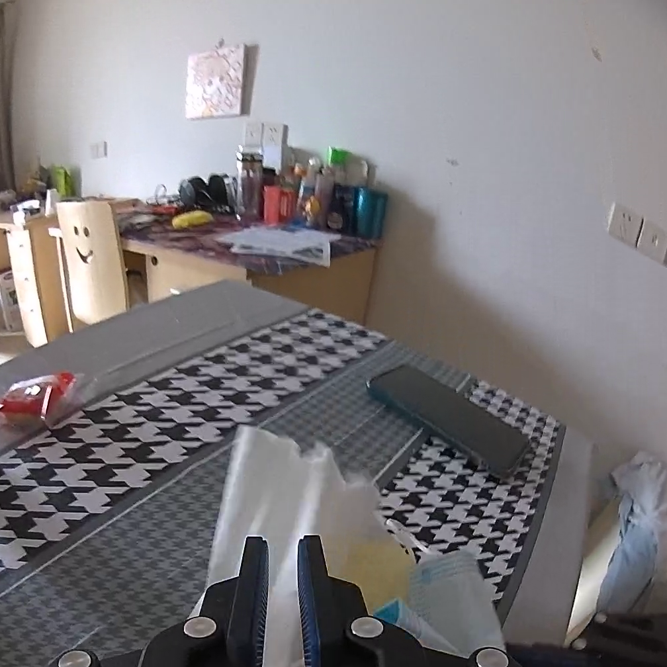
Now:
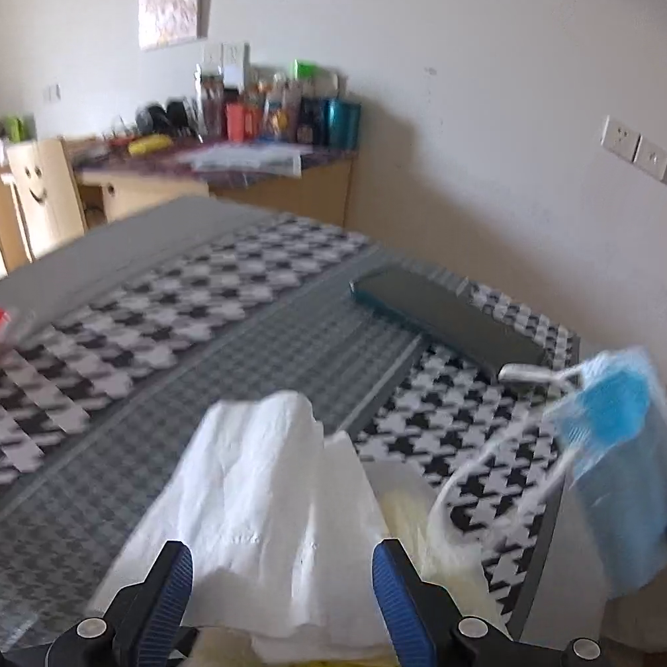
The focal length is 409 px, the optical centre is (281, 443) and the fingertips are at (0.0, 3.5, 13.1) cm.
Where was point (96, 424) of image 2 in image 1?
[156, 482]
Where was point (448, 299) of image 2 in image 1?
[449, 395]
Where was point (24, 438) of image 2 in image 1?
[92, 486]
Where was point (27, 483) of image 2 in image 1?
[96, 523]
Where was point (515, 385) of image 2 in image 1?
[498, 471]
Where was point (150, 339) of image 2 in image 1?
[199, 416]
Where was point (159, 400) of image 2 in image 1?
[208, 469]
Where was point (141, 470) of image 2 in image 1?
[194, 524]
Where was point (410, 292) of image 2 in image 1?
[417, 389]
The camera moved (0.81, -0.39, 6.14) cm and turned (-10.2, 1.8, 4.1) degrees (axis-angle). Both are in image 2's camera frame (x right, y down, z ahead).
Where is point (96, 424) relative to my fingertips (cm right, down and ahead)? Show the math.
Same point in image 1: (156, 482)
Lens distortion: too large to triangulate
Depth ≈ 21.2 cm
Right of the camera ≈ -10.3 cm
Down from the camera ≈ -1.1 cm
Offset = (right, down, depth) − fingertips = (-10.3, -1.1, 21.2) − (0.0, 3.5, 13.1) = (-10.3, -4.6, 8.1) cm
Between the fingers? no
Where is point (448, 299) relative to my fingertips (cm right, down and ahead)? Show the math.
Same point in image 1: (449, 395)
Lens distortion: too large to triangulate
Depth ≈ 30.0 cm
Right of the camera ≈ 13.7 cm
Down from the camera ≈ -11.9 cm
Offset = (right, down, depth) − fingertips = (13.7, -11.9, 30.0) − (0.0, 3.5, 13.1) = (13.7, -15.4, 16.9) cm
Between the fingers? no
